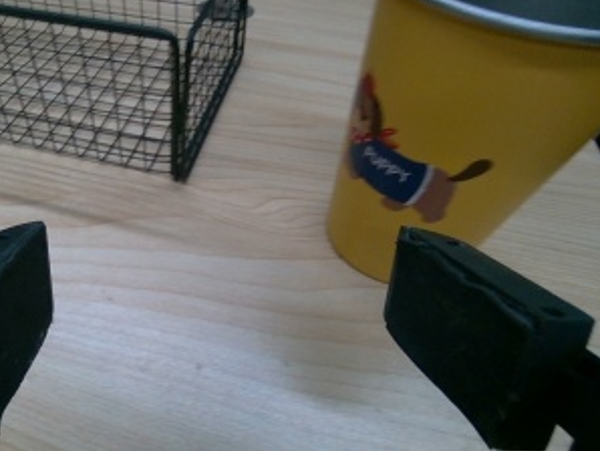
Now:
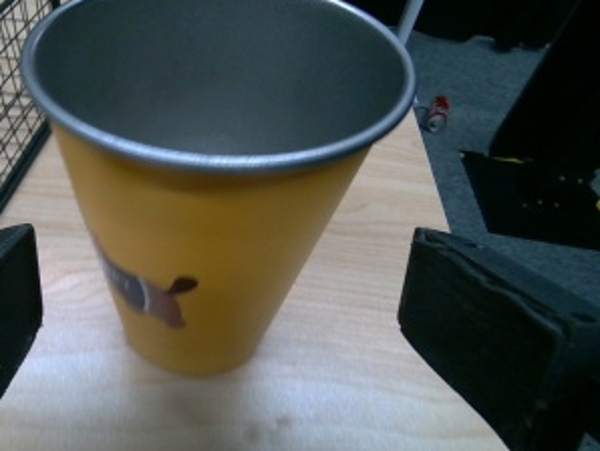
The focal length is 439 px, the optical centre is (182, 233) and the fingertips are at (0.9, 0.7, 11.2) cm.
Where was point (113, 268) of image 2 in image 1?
[397, 161]
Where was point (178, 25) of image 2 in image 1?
out of view
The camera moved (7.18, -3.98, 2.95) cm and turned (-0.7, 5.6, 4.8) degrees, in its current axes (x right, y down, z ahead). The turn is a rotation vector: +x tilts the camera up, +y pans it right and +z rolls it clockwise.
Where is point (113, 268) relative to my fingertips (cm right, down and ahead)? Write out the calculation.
Same point in image 1: (397, 161)
Lens distortion: small
Without the rotation = (397, 161) rotated by (0.7, -5.6, -4.8) degrees = (340, 143)
Parallax in x = 340 - 113 = 227 px
Pixels from centre = 340 - 182 = 158 px
Depth = (focal length * move right - pixels from centre * move ahead) / parallax = (439 * 7.18 - 158 * 2.95) / 227 = (3152.02 - 466.1) / 227 = 2685.92 / 227 = 11.8 cm
Right of the camera = (x - centre x) * depth / focal length = (113 - 182) * 11.8 / 439 = -1.9 cm
Down from the camera = (y - centre y) * depth / focal length = (268 - 233) * 11.8 / 439 = 0.9 cm
From the fingertips = (right, down, depth) - fingertips = (-1.9, 0.9, 11.8) - (0.9, 0.7, 11.2) = (-2.8, 0.2, 0.6) cm
Would the fingertips close on that exact spot? maybe
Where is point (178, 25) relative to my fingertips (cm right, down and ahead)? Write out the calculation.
Same point in image 1: out of view, so can't triangulate
Depth: about 12.9 cm
Right of the camera = (x - centre x) * depth / focal length = (178 - 182) * 12.9 / 439 = -0.1 cm
Down from the camera = (y - centre y) * depth / focal length = (25 - 233) * 12.9 / 439 = -6.1 cm
From the fingertips = (right, down, depth) - fingertips = (-0.1, -6.1, 12.9) - (0.9, 0.7, 11.2) = (-1.0, -6.8, 1.7) cm
Would the fingertips close on that exact spot? no
